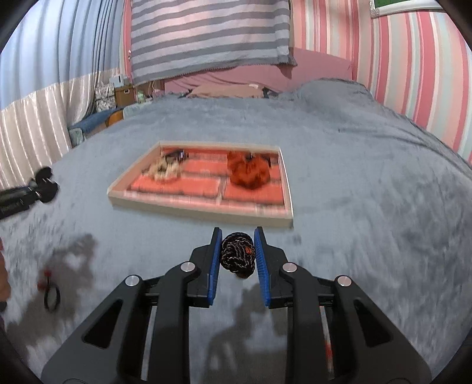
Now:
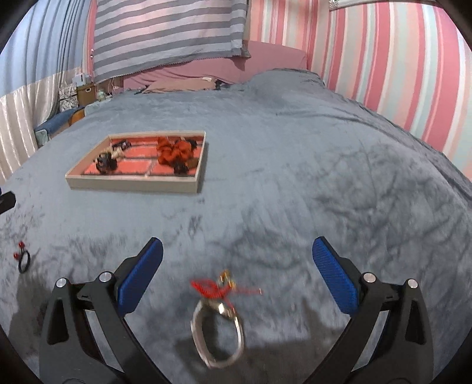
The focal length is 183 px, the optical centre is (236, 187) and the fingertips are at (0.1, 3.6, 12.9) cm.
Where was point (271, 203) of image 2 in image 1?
[367, 242]
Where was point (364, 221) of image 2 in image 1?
[440, 259]
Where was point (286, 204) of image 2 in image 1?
[380, 243]
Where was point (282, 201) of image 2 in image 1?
[376, 240]
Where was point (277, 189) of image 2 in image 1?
[369, 224]
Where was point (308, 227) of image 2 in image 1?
[399, 268]
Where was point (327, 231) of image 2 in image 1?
[413, 271]
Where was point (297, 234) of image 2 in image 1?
[391, 277]
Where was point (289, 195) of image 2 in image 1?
[381, 231]
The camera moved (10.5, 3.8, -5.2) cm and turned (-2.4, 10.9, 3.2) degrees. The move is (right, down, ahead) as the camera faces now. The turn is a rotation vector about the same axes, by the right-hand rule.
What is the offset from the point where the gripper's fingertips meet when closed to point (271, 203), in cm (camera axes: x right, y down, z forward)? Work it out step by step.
In image 1: (367, 242)
Lens distortion: too large to triangulate
Depth by eye ≈ 31.6 cm
Right of the camera ≈ 6.3 cm
Down from the camera ≈ 2.8 cm
From the fingertips = (right, down, depth) − fingertips = (6.3, 2.8, 31.6) − (0.1, 3.6, 12.9) = (6.2, -0.8, 18.7) cm
Between the fingers? no
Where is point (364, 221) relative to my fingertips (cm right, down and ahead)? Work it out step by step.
In image 1: (440, 259)
Lens distortion: too large to triangulate
Depth by eye ≈ 26.1 cm
Right of the camera ≈ 22.6 cm
Down from the camera ≈ 6.0 cm
From the fingertips = (right, down, depth) − fingertips = (22.6, 6.0, 26.1) − (0.1, 3.6, 12.9) = (22.5, 2.4, 13.2) cm
Between the fingers? no
